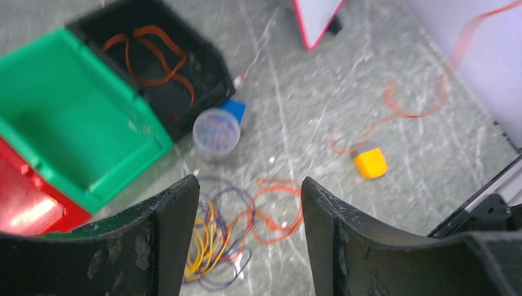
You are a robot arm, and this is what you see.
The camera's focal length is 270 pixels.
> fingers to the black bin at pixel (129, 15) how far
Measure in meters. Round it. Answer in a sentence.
The black bin lies roughly 0.34m from the fingertips.
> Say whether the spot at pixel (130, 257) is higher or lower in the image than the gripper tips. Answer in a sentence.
The spot at pixel (130, 257) is lower in the image.
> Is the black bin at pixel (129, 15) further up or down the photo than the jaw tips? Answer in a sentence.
The black bin at pixel (129, 15) is further up in the photo.
